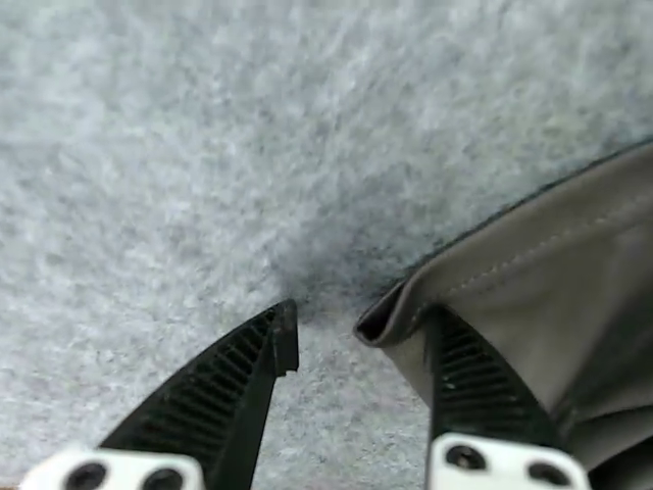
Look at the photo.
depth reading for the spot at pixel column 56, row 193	10.6 cm
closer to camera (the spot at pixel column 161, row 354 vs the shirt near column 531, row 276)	the shirt near column 531, row 276
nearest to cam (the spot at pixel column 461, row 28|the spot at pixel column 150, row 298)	the spot at pixel column 461, row 28
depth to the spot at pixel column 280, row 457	18.4 cm
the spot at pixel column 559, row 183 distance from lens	9.7 cm
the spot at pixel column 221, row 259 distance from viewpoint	11.6 cm
